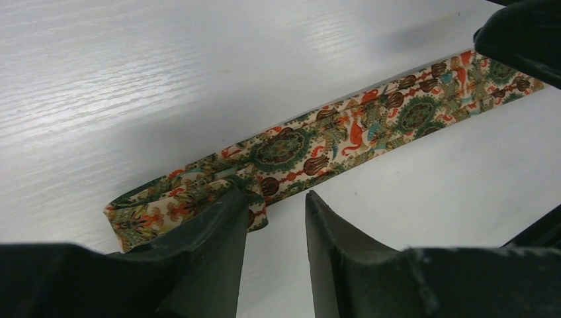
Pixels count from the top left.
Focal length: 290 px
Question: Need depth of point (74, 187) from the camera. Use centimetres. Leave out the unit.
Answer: 14.4

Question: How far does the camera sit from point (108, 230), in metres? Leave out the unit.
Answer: 0.153

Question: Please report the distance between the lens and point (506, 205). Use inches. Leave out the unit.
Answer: 12.0

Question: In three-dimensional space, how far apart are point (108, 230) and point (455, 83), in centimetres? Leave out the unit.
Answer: 26.6

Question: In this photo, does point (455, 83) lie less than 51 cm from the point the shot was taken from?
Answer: yes

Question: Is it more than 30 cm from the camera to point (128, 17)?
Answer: no

